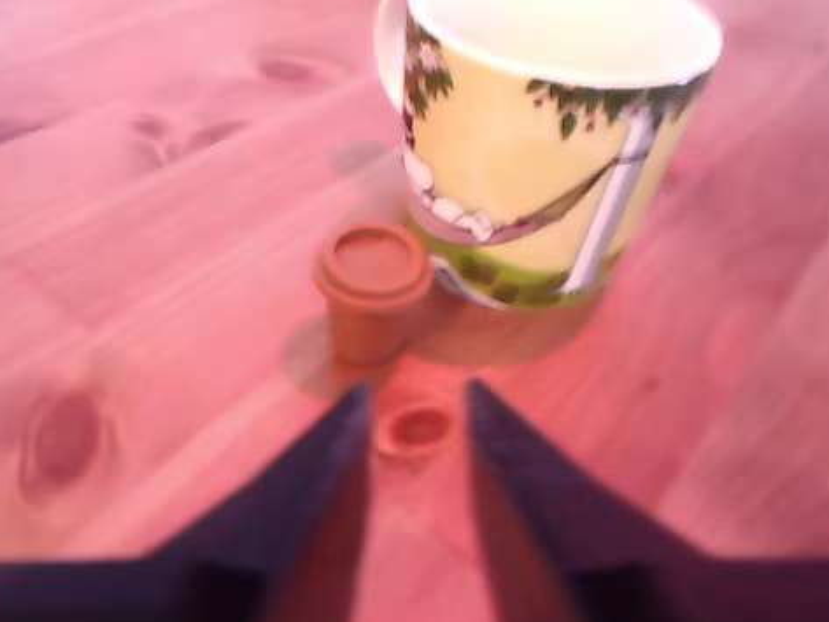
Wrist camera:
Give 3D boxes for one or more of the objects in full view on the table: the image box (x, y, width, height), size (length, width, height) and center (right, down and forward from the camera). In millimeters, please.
- small terracotta pot: [314, 223, 119, 140], [27, 25, 31], [-11, -2, 211] mm

